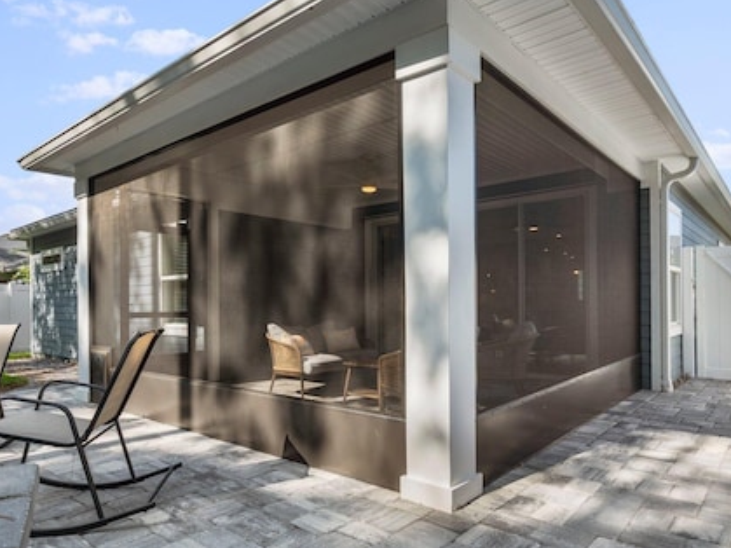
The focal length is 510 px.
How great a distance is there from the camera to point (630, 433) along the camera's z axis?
14.2 feet

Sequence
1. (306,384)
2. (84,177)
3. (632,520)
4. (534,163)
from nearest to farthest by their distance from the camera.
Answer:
(632,520) < (306,384) < (534,163) < (84,177)

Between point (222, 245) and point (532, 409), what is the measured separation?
3.02 meters

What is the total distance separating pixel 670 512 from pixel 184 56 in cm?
418

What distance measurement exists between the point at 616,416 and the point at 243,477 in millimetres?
3703

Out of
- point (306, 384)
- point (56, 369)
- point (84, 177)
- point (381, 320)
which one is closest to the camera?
point (381, 320)

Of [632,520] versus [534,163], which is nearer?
[632,520]

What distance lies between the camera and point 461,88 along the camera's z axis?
2.90 meters

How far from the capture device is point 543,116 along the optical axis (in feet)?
13.5

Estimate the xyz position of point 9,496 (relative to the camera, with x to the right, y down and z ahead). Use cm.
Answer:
(-71, 44, 98)

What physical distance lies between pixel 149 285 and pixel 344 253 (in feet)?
7.56

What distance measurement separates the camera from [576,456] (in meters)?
3.67

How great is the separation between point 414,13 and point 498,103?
0.90 m

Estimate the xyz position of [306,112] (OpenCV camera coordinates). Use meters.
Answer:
(-0.41, -1.11, 3.62)

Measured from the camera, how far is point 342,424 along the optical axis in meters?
3.21

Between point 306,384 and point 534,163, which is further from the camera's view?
point 534,163

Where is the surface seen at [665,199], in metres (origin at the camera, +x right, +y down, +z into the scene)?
(3.66, -0.89, 6.42)

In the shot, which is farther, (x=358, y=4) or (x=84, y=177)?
(x=84, y=177)

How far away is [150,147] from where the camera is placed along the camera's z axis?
16.0 feet

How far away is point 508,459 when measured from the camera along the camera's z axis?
333 centimetres

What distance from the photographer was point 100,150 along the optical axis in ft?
18.0

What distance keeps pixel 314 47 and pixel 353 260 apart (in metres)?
1.48

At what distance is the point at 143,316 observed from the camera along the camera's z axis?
5.20 meters
